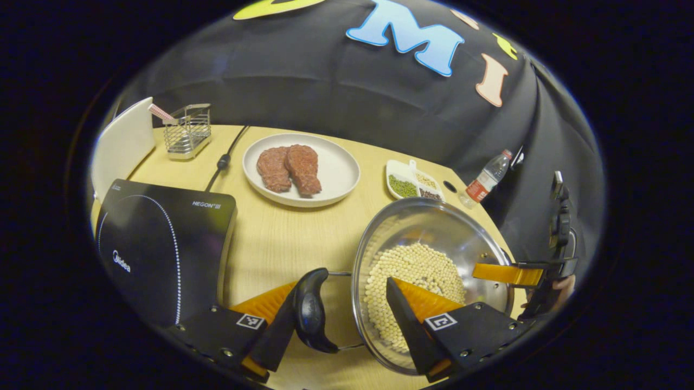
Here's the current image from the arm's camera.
Q: I want to know how far the pot at <428, 270> is from the camera. In centimetres, please. Round it. Number only.
A: 23
Q: Which sits further from the lens, point <325, 136> or the plate at <336, 173>?
A: point <325, 136>
Q: how far away is the table at <282, 238> from the camera in this shot
In centimetres, please. Round it. Number only.
A: 21
Q: From this vantage point, how far off is point <284, 86>? In centimetres, please. Round it. Number only.
A: 35
Q: please estimate depth for point <436, 114>
In centimetres, please. Round it. Number only.
A: 50
